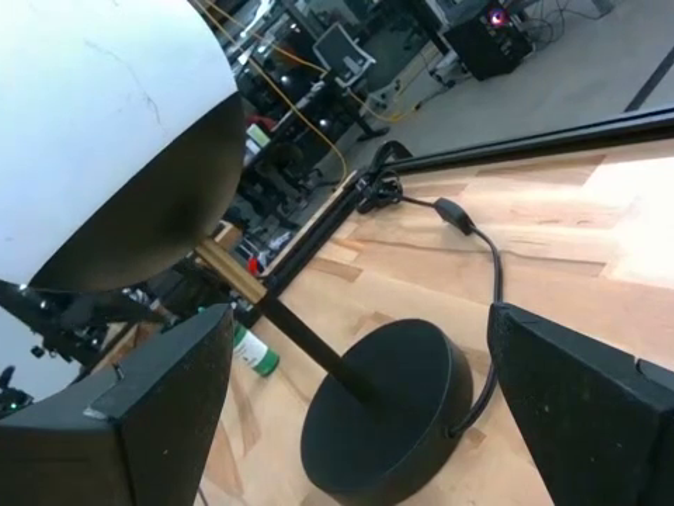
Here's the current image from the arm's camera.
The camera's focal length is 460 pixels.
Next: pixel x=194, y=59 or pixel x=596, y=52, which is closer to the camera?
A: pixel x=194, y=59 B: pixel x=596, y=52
A
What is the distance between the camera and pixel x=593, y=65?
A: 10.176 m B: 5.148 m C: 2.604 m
C
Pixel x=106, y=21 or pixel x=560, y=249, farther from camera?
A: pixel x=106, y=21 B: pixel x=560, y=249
B
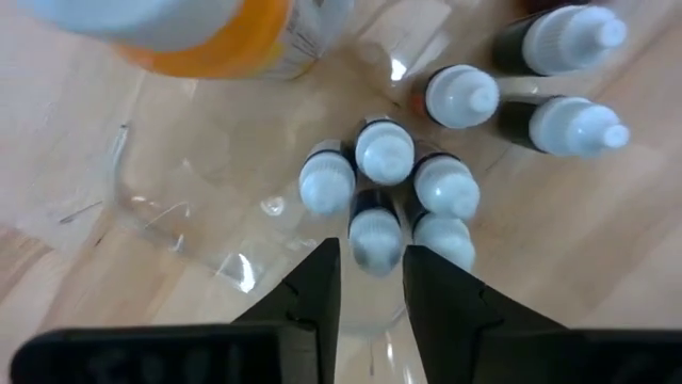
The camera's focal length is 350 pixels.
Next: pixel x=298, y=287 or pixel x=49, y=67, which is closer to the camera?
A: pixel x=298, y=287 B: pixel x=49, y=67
A
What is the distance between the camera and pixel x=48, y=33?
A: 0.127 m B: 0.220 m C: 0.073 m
A
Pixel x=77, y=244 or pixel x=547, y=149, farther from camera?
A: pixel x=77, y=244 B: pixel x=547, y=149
A
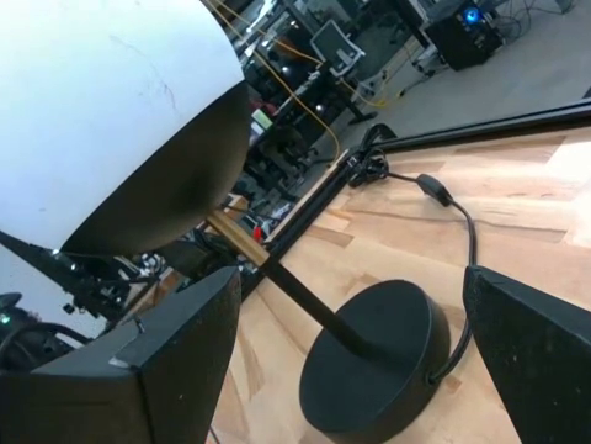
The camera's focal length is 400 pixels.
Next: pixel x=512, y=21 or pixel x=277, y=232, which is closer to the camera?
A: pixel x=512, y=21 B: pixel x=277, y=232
B
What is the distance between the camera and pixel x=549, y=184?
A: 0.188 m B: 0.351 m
B
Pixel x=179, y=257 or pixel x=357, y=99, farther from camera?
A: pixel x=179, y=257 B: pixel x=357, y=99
B
